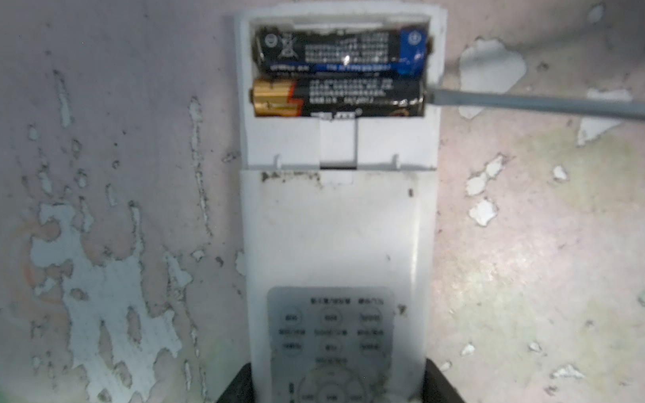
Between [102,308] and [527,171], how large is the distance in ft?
0.509

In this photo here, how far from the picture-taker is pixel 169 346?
0.102m

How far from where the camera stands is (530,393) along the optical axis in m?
0.088

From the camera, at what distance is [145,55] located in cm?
8.9

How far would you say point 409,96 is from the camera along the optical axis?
8.1 centimetres

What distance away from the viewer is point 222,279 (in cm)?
9.6

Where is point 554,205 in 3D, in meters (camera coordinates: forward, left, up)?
(0.080, -0.073, -0.001)

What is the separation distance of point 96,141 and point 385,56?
0.098 meters

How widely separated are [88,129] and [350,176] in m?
0.089

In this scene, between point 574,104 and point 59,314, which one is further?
point 59,314

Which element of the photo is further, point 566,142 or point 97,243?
point 97,243

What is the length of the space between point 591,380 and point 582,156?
0.073m

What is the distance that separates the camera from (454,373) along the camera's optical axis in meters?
0.090

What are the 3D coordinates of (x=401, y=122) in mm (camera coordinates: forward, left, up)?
(82, -25, 22)

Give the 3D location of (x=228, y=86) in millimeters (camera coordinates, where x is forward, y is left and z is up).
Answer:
(87, 29, 33)

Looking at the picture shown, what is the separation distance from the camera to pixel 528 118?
0.078m

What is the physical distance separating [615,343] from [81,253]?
0.190 meters

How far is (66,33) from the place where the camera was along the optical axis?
3.60 inches

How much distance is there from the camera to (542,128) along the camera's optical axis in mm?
78
